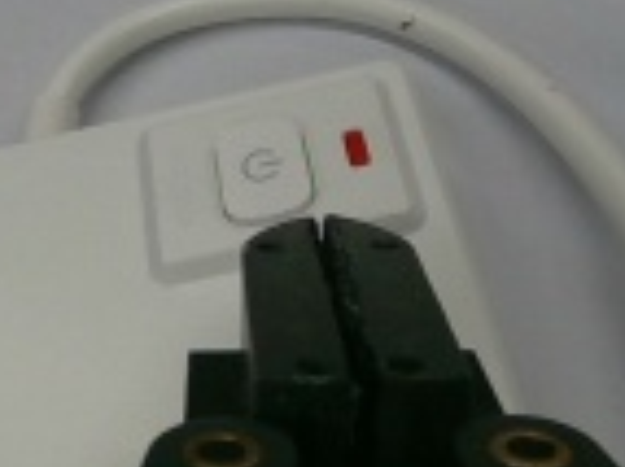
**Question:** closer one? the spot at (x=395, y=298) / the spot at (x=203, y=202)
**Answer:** the spot at (x=395, y=298)

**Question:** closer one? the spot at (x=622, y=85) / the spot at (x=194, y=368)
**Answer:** the spot at (x=194, y=368)

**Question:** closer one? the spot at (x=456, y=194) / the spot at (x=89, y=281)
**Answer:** the spot at (x=89, y=281)

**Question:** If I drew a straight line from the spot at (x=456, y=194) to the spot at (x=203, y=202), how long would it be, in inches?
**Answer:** 1.9 inches

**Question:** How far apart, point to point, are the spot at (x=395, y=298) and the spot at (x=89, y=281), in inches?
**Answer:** 2.4 inches

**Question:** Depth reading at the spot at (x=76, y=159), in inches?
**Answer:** 5.7 inches

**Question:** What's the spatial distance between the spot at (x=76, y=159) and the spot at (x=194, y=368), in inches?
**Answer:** 2.6 inches

